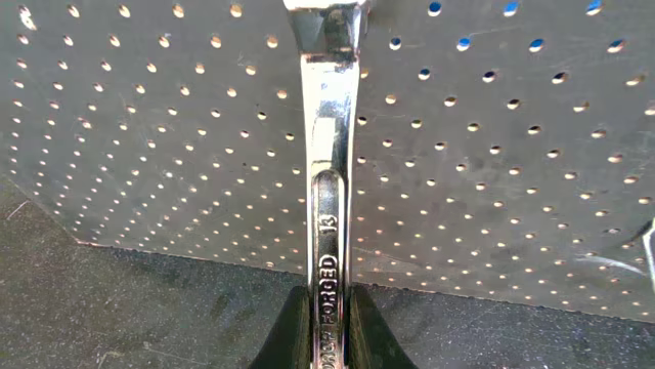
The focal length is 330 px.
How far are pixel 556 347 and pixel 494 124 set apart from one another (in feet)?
0.647

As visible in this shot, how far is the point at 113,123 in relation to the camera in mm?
197

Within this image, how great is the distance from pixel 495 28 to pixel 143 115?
0.178m

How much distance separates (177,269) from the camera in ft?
1.015

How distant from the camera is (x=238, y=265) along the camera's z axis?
0.305m

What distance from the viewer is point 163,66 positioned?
160mm

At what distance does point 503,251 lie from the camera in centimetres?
21.7

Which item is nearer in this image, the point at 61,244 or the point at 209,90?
the point at 209,90

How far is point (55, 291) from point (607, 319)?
0.469 meters

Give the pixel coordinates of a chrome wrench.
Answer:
[330, 154]

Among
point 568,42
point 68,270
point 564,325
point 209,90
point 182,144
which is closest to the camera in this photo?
point 568,42

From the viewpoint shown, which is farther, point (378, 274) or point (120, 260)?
point (120, 260)

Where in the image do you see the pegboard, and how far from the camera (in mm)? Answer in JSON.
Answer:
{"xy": [512, 175], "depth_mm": 169}

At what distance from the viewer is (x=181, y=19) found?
141 mm

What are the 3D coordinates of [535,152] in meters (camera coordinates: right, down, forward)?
(0.102, -0.016, 0.156)

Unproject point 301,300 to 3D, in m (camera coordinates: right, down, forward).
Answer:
(-0.005, 0.031, 0.088)

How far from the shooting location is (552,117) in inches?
5.55

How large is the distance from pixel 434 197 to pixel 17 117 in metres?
0.263

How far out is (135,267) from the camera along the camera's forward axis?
1.031 feet
